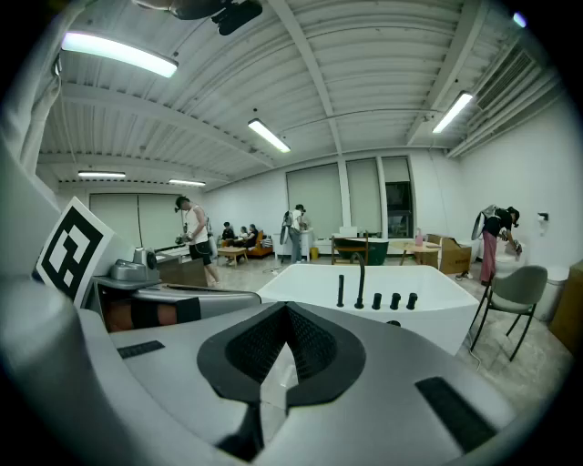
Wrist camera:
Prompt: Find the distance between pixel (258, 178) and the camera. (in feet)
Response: about 13.9 feet

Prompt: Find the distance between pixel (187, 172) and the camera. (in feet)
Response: about 10.0 feet

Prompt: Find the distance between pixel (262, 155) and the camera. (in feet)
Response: about 10.5 feet

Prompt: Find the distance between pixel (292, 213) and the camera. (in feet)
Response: about 10.6 feet

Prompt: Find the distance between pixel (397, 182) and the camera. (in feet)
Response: about 9.4 feet

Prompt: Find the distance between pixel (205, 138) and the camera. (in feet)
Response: about 7.0 feet

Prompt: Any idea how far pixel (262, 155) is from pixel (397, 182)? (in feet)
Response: about 11.6 feet

